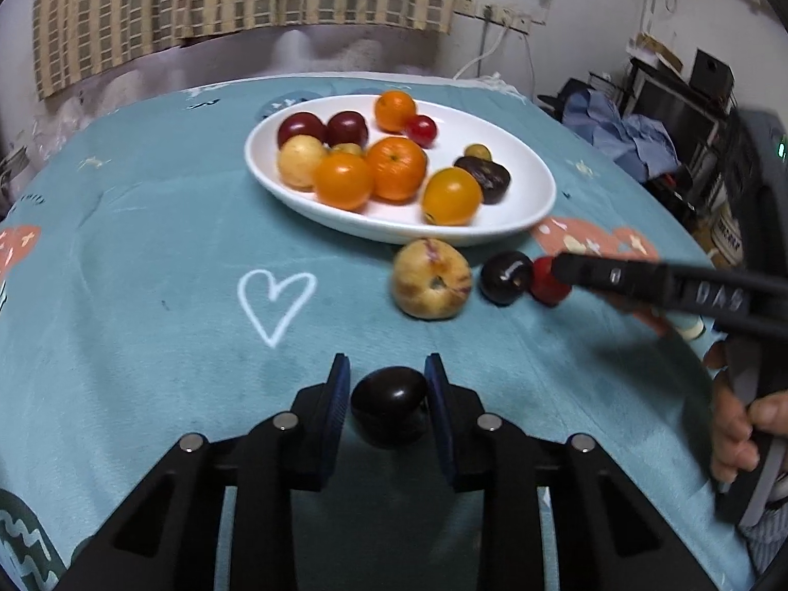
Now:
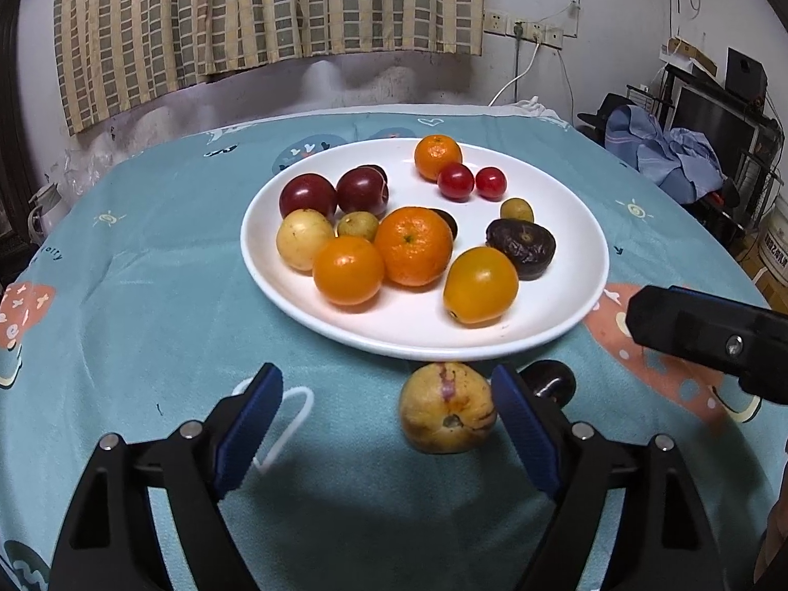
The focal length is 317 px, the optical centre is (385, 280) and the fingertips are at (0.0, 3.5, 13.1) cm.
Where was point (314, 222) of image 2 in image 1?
[313, 144]
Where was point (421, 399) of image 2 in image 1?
[411, 261]
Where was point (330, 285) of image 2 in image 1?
[329, 191]
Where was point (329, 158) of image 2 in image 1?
[316, 105]
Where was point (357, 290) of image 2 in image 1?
[352, 195]
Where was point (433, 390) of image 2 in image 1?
[421, 255]
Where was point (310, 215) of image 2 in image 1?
[309, 139]
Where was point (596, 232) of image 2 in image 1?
[545, 171]
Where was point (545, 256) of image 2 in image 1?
[502, 185]
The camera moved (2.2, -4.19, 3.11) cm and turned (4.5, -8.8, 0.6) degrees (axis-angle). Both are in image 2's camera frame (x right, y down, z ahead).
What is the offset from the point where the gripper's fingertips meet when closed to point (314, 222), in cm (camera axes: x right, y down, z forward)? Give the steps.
In image 1: (313, 144)
Lens distortion: too large to triangulate
Estimated depth ~ 17.5 cm
Right of the camera = (x - centre x) * depth / focal length = (314 - 385) * 17.5 / 317 = -3.9 cm
Down from the camera = (y - centre y) * depth / focal length = (222 - 280) * 17.5 / 317 = -3.2 cm
From the fingertips = (right, down, depth) - fingertips = (-3.9, -3.2, 17.5) - (0.0, 3.5, 13.1) = (-3.9, -6.7, 4.4) cm
Between the fingers? no
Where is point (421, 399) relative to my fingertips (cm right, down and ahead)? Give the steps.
In image 1: (411, 261)
Lens distortion: small
Corrected for the turn = (411, 261) rotated by (-4.5, 8.8, -0.6) degrees = (461, 285)
Shift in y = 285 - 399 = -114 px
Pixels from centre = 285 - 280 = 5 px
Depth = (focal length * move down - pixels from centre * move ahead) / shift = (317 * (-4.19) - 5 * 3.11) / (-114) = (-1328.23 - 15.55) / (-114) = -1343.78 / (-114) = 11.8 cm
Right of the camera ~ 1.4 cm
Down from the camera ~ 4.6 cm
From the fingertips = (right, down, depth) - fingertips = (1.4, 4.6, 11.8) - (0.0, 3.5, 13.1) = (1.4, 1.1, -1.3) cm
Between the fingers? yes
